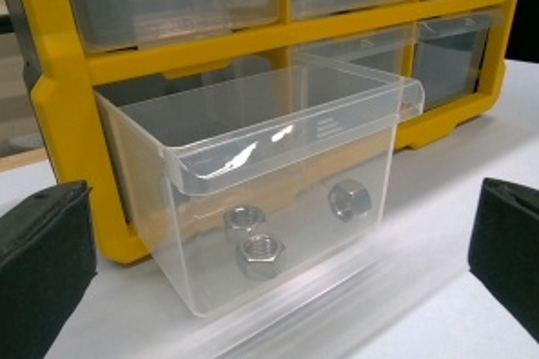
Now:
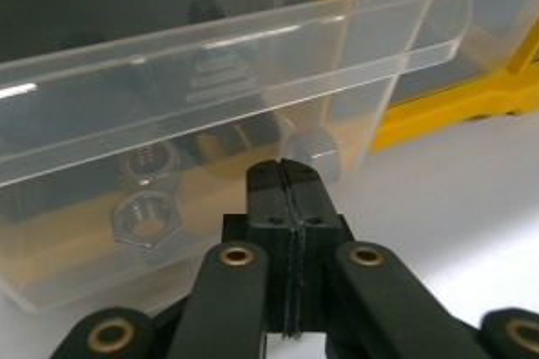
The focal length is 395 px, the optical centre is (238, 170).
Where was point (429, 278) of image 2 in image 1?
[376, 229]
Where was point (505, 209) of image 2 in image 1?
[416, 192]
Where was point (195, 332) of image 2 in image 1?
on the gripper
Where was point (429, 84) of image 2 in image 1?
hidden
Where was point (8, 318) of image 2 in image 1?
[122, 287]
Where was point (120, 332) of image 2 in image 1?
on the gripper
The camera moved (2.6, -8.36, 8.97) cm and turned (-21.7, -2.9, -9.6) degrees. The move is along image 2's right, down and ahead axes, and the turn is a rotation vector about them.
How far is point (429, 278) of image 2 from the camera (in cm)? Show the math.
Same point in image 1: (376, 229)
Lens distortion: small
Corrected for the turn = (376, 229) rotated by (21.7, 2.9, 9.6) degrees = (400, 103)
Shift in y = 103 - 278 = -175 px
Pixels from centre = 103 - 170 = -67 px
Depth = (focal length × move down - pixels from centre × move ahead) / shift = (395 × (-8.36) - (-67) × 8.97) / (-175) = (-3302.2 - (-600.99)) / (-175) = -2701.21 / (-175) = 15.4 cm
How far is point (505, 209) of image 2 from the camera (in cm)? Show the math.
Same point in image 1: (416, 192)
Lens distortion: small
Corrected for the turn = (416, 192) rotated by (21.7, 2.9, 9.6) degrees = (455, 71)
Shift in y = 71 - 209 = -138 px
Pixels from centre = 71 - 170 = -99 px
Depth = (focal length × move down - pixels from centre × move ahead) / shift = (395 × (-8.36) - (-99) × 8.97) / (-138) = (-3302.2 - (-888.03)) / (-138) = -2414.17 / (-138) = 17.5 cm
